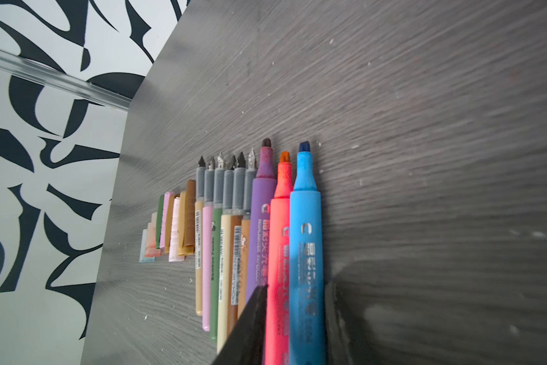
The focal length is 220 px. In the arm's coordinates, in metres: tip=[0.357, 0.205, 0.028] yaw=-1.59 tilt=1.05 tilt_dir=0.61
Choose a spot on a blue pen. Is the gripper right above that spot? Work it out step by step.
Blue pen: pixel (308, 346)
Where the gripper would land: (296, 296)
Gap right in the image: about 0.005 m
Gap up in the image: about -0.017 m
Image right, in the arm's axes = (cos(yaw), sin(yaw)) = (cos(-1.59), sin(-1.59)) = (-0.019, -1.000)
Image up, in the arm's axes = (-sin(yaw), cos(yaw)) = (1.000, -0.019)
Move = gap right * image right + gap up * image up = 0.005 * (-0.019, -1.000) + (-0.017) * (1.000, -0.019) = (-0.017, -0.005) m
New position = tip + move = (0.357, 0.205) + (-0.017, -0.005) = (0.340, 0.200) m
Length of the move = sqrt((-0.017)^2 + (-0.005)^2) = 0.018 m
Lined up (within 0.02 m)? 0.018 < 0.02, so yes
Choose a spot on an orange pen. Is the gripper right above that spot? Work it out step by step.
Orange pen: pixel (277, 313)
Where the gripper would land: (296, 296)
Gap right in the image: about -0.011 m
Gap up in the image: about -0.008 m
Image right, in the arm's axes = (cos(yaw), sin(yaw)) = (cos(-1.59), sin(-1.59)) = (-0.019, -1.000)
Image up, in the arm's axes = (-sin(yaw), cos(yaw)) = (1.000, -0.019)
Move = gap right * image right + gap up * image up = -0.011 * (-0.019, -1.000) + (-0.008) * (1.000, -0.019) = (-0.008, 0.011) m
New position = tip + move = (0.357, 0.205) + (-0.008, 0.011) = (0.349, 0.216) m
Length of the move = sqrt((-0.008)^2 + 0.011^2) = 0.014 m
Lined up (within 0.02 m)? 0.014 < 0.02, so yes
